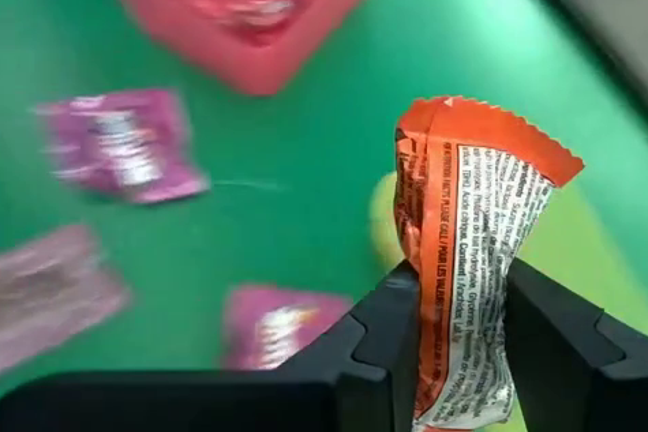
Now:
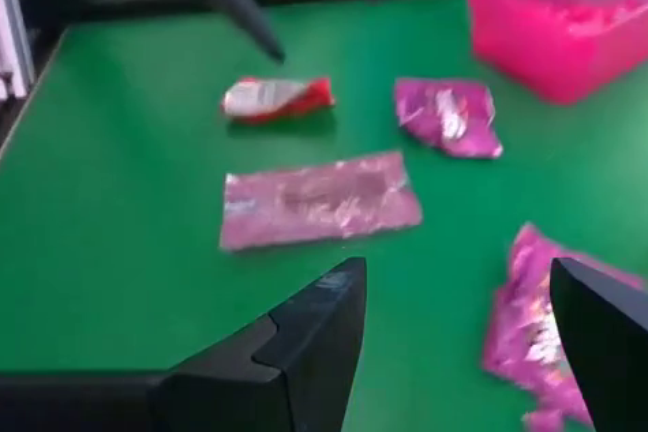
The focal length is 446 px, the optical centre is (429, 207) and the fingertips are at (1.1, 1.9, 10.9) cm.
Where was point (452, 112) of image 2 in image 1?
[133, 149]
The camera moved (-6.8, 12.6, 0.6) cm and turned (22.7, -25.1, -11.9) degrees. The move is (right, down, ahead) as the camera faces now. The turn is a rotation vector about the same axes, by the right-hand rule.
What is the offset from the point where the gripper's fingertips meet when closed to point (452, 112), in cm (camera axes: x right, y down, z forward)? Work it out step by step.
Same point in image 1: (133, 149)
Lens distortion: small
Without the rotation = (133, 149) rotated by (-22.7, 25.1, 11.9) degrees = (360, 292)
Disparity in y = 292 − 112 = 180 px
Pixels from centre = 292 − 207 = 85 px
Depth = (focal length × move down − pixels from centre × move ahead) ÷ disparity = (446 × 12.6 − 85 × 0.6) ÷ 180 = (5619.6 − 51) ÷ 180 = 5568.6 ÷ 180 = 30.9 cm
Right of the camera = (x − centre x) × depth ÷ focal length = (452 − 429) × 30.9 ÷ 446 = 1.6 cm
Down from the camera = (y − centre y) × depth ÷ focal length = (112 − 207) × 30.9 ÷ 446 = -6.6 cm
Offset = (right, down, depth) − fingertips = (1.6, -6.6, 30.9) − (1.1, 1.9, 10.9) = (0.5, -8.5, 20.0) cm
Would the fingertips close on that exact spot? no
